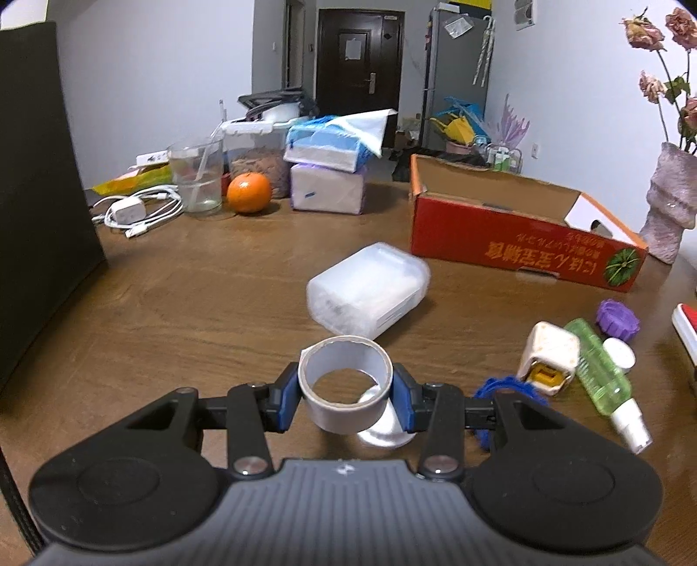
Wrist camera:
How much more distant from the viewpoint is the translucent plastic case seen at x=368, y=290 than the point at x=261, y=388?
5.5 in more distance.

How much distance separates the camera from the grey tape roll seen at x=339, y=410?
Roughly 4.8 in.

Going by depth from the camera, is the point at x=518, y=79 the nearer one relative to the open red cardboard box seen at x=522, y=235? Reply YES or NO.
NO

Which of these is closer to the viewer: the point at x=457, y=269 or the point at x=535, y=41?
That would be the point at x=457, y=269.

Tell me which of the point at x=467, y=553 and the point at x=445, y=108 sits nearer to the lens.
The point at x=467, y=553, I think.

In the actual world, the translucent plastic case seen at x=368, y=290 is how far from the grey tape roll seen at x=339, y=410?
It comes to 5.2 in.

